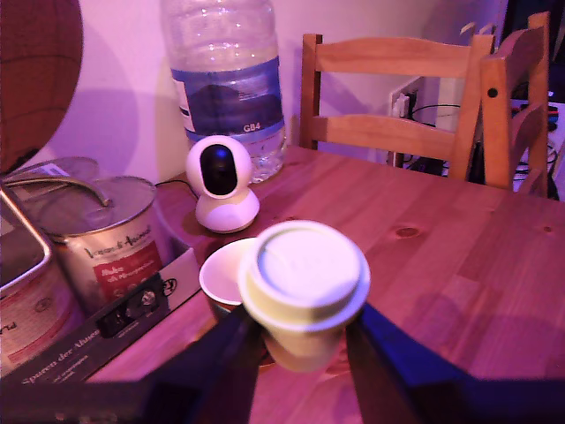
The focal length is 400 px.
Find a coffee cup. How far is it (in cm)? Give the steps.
Pixel: (303, 274)
Edge pixels: (265, 345), (333, 229)
Apparent size = √((333 - 265)² + (345 - 229)²) = 134 px
Actual size ≈ 3.9 cm
Distance from the camera = focal length · actual size / apparent size = 400 · 3.9 / 134 = 11.6 cm
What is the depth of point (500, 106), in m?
0.503
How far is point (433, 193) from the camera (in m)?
0.541
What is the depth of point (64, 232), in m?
0.319
